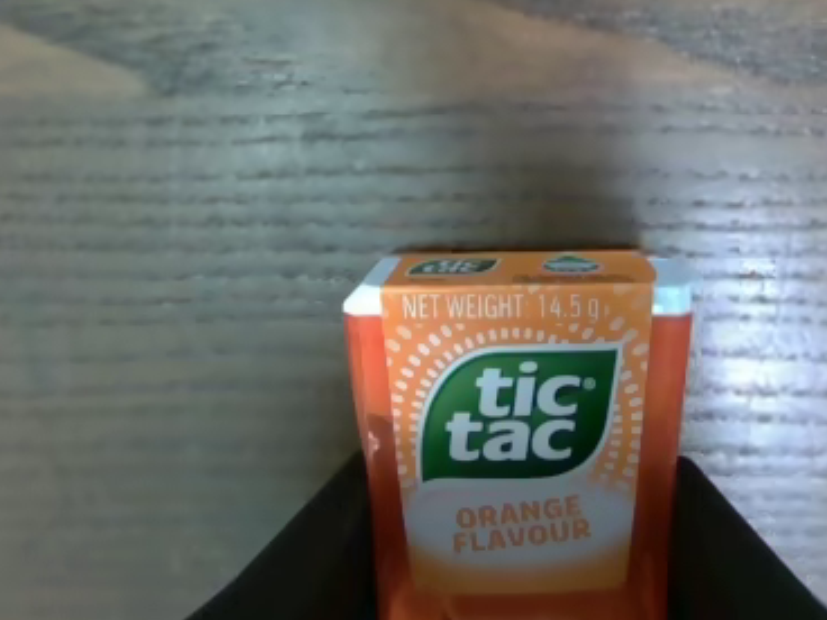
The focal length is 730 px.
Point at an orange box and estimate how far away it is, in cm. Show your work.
Position in the image: (520, 344)
Edge pixels: (365, 443), (677, 443)
Size in the image = 677 - 365 = 312 px
Real size ~ 3.4 cm
Depth = focal length * real size / size in the image = 730 * 3.4 / 312 = 8.0 cm
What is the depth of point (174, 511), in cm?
10.2
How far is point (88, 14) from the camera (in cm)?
9.1
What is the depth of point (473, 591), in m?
0.080
